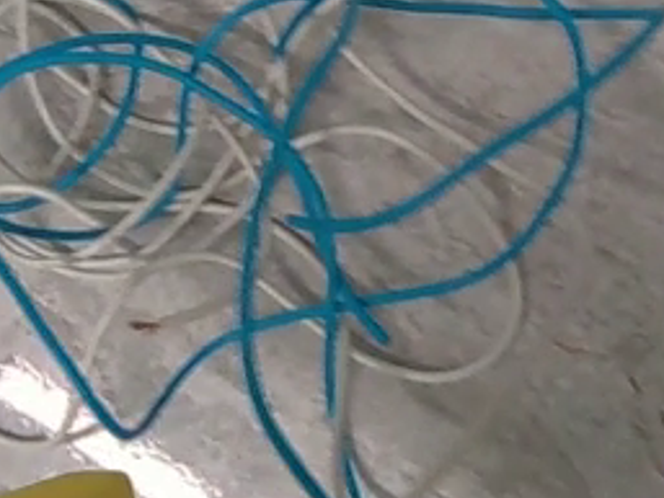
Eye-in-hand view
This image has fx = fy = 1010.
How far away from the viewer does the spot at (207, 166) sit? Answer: 18.8 cm
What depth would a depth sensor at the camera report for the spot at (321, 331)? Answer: 17.7 cm
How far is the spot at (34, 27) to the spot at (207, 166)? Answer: 4.8 cm
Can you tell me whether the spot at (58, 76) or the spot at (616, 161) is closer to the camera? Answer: The spot at (616, 161)
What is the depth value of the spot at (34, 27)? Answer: 20.1 cm
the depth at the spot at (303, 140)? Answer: 18.1 cm
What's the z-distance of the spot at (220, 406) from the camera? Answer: 18.5 cm
